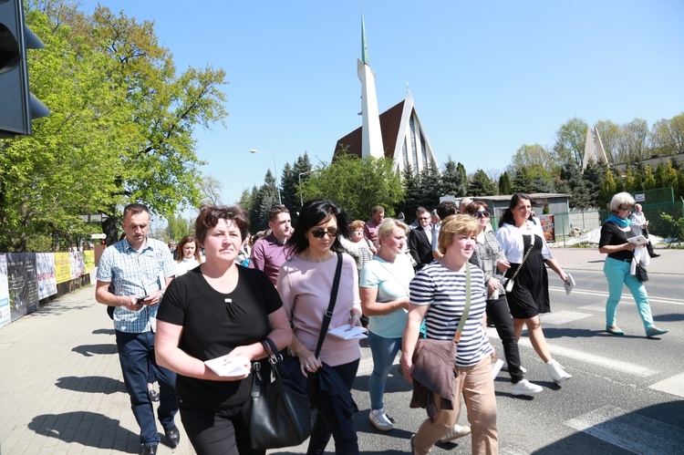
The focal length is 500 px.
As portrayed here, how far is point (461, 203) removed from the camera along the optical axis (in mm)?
6211

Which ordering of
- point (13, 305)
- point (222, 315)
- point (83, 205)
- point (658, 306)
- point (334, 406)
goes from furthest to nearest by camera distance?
point (83, 205) → point (13, 305) → point (658, 306) → point (334, 406) → point (222, 315)

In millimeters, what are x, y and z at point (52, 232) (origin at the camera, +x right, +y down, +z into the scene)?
(-13739, 260, 23859)

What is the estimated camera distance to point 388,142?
75750mm

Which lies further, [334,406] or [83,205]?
[83,205]

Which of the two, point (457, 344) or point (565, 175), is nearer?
point (457, 344)

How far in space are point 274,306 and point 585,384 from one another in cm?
385

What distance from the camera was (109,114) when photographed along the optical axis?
1619cm

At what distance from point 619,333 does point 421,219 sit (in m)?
3.20

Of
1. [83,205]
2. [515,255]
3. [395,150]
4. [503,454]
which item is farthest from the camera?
[395,150]

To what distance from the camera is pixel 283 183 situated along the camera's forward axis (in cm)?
7506

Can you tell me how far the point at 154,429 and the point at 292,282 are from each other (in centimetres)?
204

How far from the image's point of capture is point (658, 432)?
3.79 meters

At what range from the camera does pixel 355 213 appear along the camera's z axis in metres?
52.7

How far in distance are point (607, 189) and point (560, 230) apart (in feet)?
42.0

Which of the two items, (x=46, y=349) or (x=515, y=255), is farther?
(x=46, y=349)

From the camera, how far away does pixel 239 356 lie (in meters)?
2.40

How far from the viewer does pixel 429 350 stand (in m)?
3.06

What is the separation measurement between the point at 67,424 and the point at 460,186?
47836 mm

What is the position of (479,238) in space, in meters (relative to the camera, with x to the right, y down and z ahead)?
(1.35, 0.11, 4.93)

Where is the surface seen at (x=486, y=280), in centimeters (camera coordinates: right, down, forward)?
(136, 50, 473)

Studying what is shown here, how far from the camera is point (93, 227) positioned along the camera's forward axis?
67.5 feet

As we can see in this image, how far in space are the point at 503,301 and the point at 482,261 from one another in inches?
17.0
